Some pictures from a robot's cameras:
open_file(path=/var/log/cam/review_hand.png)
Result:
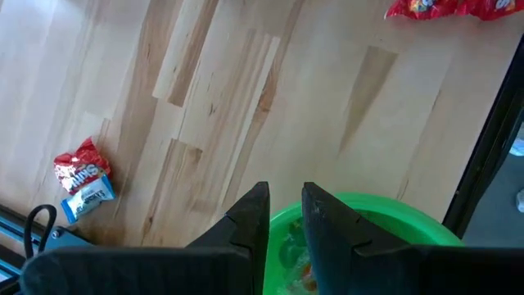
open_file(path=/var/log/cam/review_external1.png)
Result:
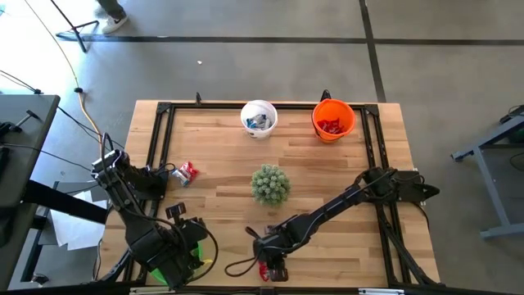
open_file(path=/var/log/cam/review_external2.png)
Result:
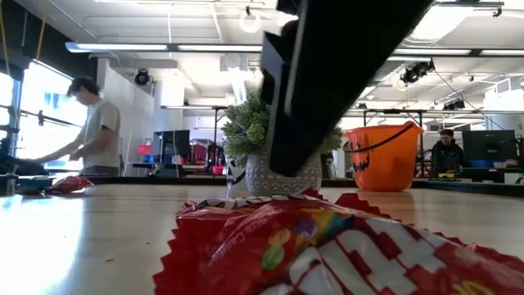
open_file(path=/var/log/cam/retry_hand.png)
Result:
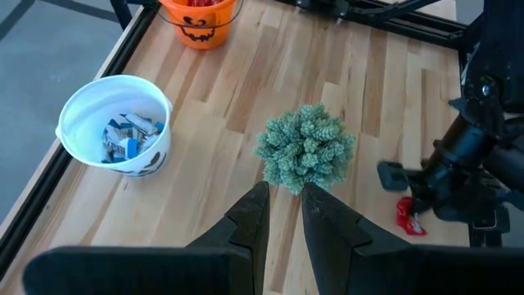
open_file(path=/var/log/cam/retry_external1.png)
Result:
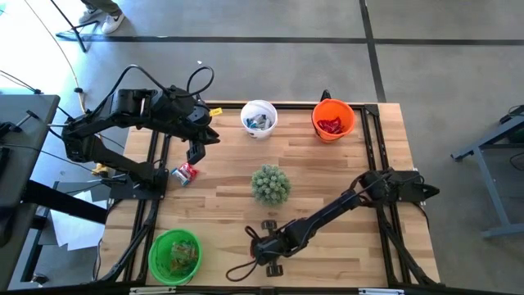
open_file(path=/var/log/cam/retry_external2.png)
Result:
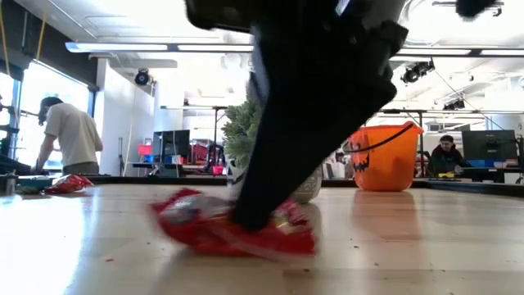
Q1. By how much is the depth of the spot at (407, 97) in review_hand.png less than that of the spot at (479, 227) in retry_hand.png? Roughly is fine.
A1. 18 cm

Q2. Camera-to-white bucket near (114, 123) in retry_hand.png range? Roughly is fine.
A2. 45 cm

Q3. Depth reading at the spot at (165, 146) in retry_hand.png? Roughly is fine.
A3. 43 cm

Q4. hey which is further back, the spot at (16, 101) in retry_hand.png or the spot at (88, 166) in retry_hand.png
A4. the spot at (16, 101) in retry_hand.png

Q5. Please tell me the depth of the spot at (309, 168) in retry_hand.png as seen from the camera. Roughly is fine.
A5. 38 cm

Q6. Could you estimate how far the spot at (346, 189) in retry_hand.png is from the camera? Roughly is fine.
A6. 49 cm

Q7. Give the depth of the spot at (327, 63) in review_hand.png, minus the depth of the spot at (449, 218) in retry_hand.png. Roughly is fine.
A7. -7 cm

